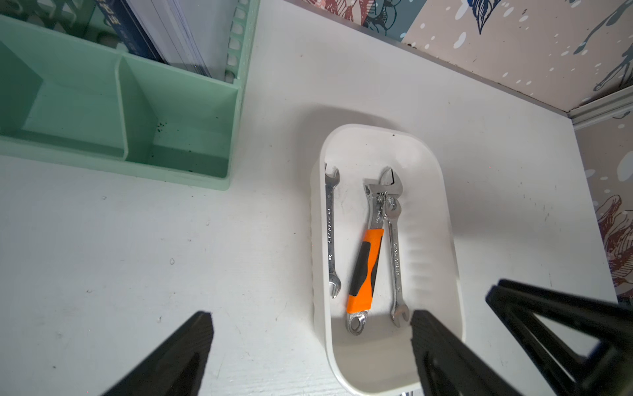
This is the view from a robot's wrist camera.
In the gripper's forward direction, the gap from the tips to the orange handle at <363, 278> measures 5 inches.
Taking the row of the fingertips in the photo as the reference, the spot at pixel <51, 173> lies above it.
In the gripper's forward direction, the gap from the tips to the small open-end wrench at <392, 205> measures 8 inches.
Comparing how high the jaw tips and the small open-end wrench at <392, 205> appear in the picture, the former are lower.
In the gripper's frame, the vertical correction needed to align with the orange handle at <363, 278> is 5 inches down.
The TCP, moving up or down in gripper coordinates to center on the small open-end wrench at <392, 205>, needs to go 3 inches down.
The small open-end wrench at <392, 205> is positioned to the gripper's right.
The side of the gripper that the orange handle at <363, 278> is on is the right.
